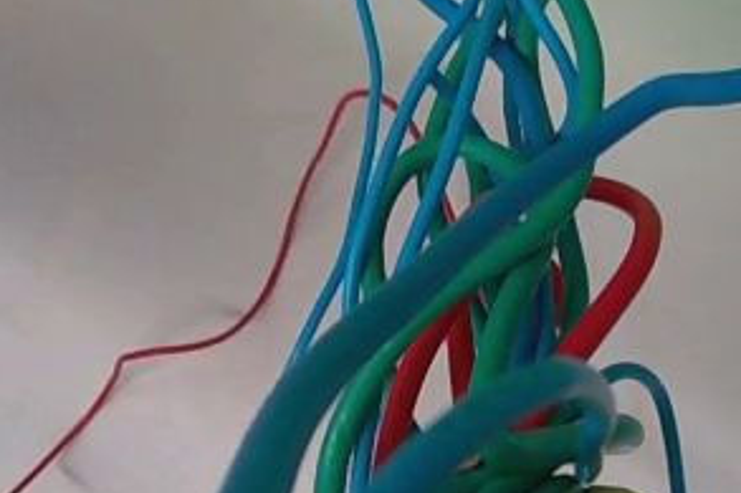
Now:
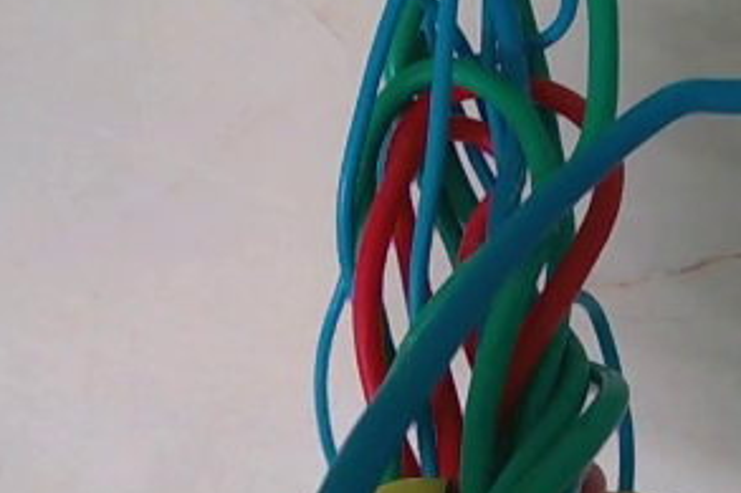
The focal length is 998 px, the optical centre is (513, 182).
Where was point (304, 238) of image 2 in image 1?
hidden
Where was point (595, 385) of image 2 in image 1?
on the gripper
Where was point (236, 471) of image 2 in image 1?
out of view
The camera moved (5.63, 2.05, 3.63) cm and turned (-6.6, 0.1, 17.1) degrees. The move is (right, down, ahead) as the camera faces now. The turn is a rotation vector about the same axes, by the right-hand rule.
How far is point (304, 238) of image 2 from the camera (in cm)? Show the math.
Same point in image 1: hidden, so can't triangulate
Depth by eye ≈ 17.4 cm
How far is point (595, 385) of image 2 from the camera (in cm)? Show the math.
Same point in image 1: it moves with the camera, so can't triangulate
Depth by eye ≈ 9.2 cm
